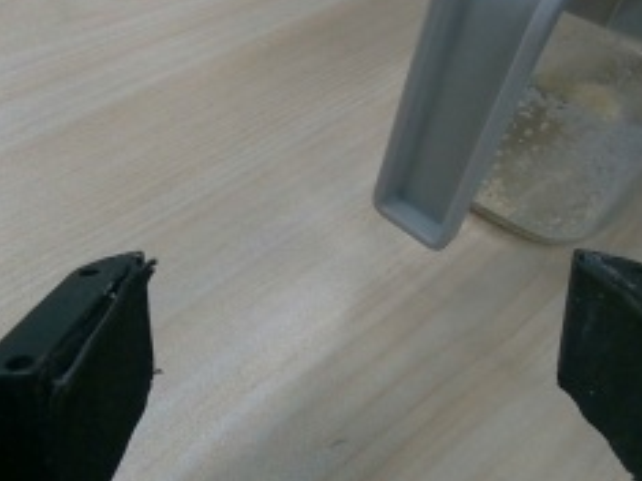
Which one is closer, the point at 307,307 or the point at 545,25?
the point at 545,25

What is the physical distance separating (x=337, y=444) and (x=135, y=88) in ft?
0.442

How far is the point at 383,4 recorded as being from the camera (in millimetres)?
246

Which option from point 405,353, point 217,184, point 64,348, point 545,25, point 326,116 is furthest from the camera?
point 326,116

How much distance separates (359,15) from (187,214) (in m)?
0.122

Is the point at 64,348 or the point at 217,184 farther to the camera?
the point at 217,184

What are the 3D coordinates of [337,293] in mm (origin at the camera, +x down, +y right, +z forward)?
(14, 4, 158)

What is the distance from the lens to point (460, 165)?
0.128 meters

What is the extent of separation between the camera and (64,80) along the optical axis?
19.8 centimetres

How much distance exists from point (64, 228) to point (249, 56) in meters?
0.095

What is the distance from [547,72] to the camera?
0.457 ft

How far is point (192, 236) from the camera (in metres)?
0.164

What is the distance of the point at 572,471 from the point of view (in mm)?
135

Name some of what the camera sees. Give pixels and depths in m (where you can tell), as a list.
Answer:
- grey handle [465, 91]: 0.118 m
- clear jar [588, 121]

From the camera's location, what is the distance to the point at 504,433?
0.139m

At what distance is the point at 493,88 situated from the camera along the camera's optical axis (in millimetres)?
114

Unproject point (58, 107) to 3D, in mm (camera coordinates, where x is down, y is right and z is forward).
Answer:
(-43, -85, 190)

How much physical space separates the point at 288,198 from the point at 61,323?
0.357ft
